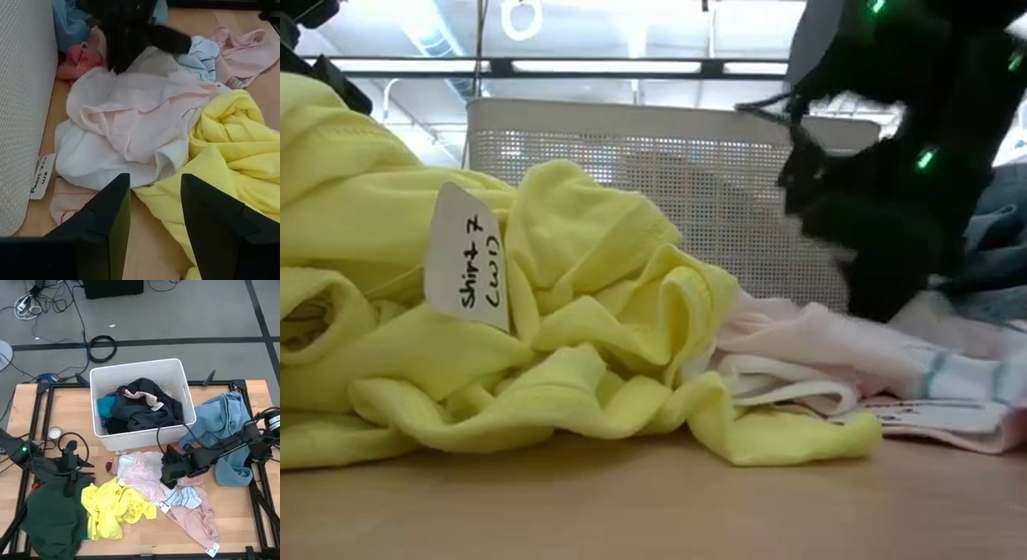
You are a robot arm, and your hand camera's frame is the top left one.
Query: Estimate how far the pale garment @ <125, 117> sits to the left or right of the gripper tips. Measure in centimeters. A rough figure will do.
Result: left: 2 centimeters
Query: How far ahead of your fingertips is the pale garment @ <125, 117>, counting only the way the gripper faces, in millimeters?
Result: 186 millimeters
